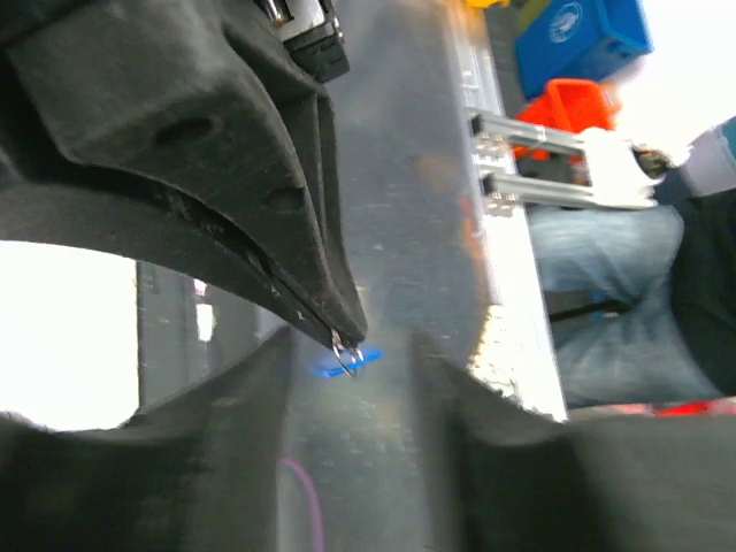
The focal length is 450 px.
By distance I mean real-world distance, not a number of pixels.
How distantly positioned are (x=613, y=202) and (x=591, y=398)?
1.511ft

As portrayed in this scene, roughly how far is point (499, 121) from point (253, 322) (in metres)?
0.536

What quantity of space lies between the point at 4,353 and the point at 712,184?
6.553 feet

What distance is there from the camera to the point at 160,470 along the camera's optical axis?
5.0cm

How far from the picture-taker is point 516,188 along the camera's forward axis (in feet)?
2.433

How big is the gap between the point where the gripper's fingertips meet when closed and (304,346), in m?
0.397

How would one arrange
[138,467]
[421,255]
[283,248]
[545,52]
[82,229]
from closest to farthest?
[138,467] → [82,229] → [283,248] → [421,255] → [545,52]

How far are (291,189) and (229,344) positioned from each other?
0.442 metres

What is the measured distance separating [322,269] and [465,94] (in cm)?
75.9

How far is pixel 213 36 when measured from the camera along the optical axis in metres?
0.048

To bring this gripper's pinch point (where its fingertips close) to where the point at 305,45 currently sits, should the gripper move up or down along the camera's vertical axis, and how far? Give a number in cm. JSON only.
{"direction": "up", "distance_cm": 6.8}

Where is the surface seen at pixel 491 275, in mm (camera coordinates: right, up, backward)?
(188, 10, -703)

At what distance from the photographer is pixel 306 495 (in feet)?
1.612

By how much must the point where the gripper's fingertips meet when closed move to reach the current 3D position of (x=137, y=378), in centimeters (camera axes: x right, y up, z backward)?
(-22.7, -7.8, -29.7)

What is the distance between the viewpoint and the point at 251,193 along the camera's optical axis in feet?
0.262

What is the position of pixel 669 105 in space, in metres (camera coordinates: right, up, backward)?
(1.285, 0.758, -1.914)

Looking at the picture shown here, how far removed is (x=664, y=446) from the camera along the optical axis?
31 millimetres

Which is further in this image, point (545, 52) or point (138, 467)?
point (545, 52)

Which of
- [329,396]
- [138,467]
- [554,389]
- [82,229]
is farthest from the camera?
[554,389]

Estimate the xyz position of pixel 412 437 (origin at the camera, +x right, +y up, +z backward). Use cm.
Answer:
(5.2, -19.7, -56.8)

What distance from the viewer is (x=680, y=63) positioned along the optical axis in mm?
1881

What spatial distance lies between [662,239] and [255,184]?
3.171 feet

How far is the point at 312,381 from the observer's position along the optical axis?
529 millimetres

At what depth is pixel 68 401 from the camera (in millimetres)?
416

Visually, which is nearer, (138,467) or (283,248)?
(138,467)

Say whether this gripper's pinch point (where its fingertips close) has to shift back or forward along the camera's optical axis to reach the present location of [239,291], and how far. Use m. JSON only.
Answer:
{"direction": "back", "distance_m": 0.039}

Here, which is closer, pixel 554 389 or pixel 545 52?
pixel 554 389
